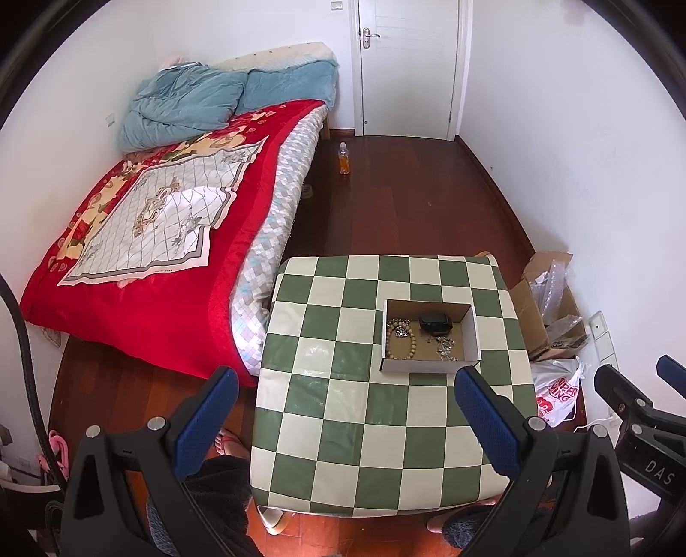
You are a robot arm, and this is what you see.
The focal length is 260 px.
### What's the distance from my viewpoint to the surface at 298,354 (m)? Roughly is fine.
about 0.49 metres

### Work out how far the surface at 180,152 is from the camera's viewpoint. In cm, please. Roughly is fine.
about 116 centimetres

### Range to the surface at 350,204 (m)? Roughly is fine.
about 1.42 metres

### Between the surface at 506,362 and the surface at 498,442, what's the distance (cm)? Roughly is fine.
about 48 centimetres

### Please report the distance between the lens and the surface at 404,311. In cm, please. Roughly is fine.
about 49 centimetres

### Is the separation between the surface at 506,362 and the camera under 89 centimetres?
yes

